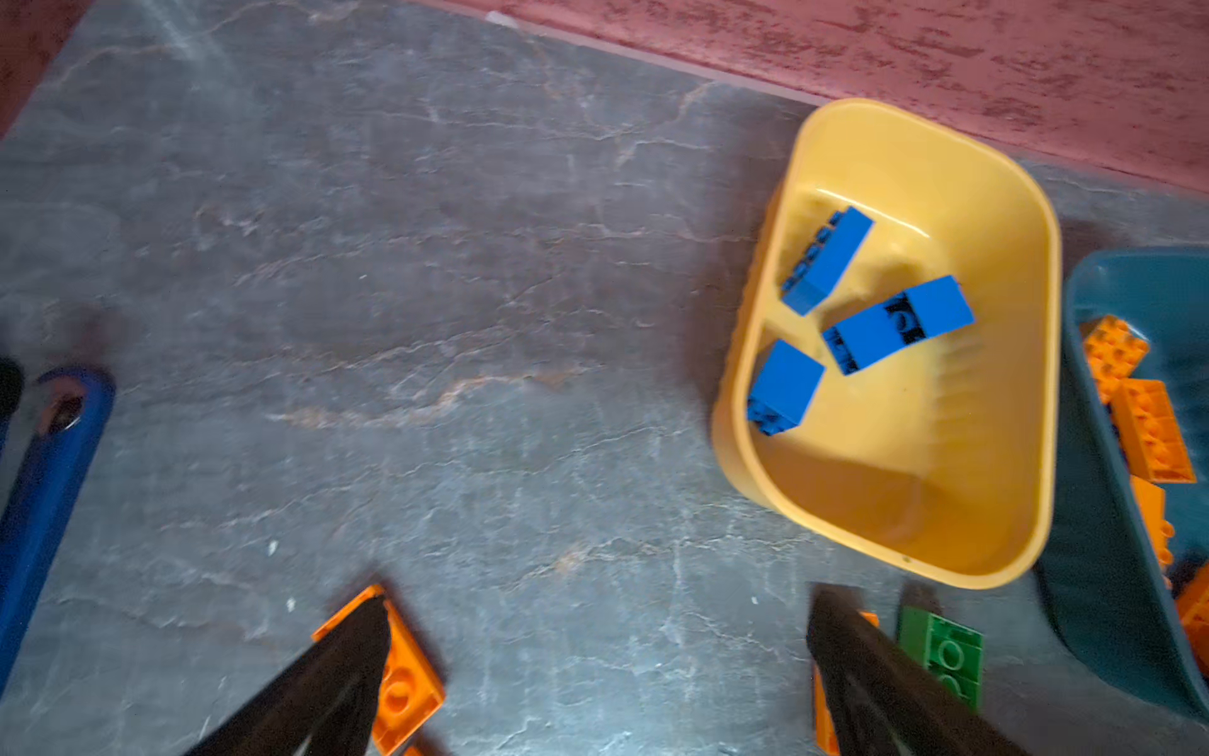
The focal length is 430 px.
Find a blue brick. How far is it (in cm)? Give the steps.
Location: (791, 373)
Opposite edges: (763, 432), (801, 352)
Size in pixels = sqrt((801 - 763)^2 + (432 - 352)^2) = 89 px
True size ≈ 4.9 cm
Depth = focal length * true size / size in pixels = 430 * 4.9 / 89 = 23.7 cm
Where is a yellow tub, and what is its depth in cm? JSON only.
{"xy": [913, 468], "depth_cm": 27.0}
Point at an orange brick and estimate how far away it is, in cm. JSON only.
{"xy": [409, 697], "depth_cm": 20.5}
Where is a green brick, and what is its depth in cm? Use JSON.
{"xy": [942, 644], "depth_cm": 22.8}
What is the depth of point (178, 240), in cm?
26.0
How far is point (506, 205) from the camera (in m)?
0.291
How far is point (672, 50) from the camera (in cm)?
35.9
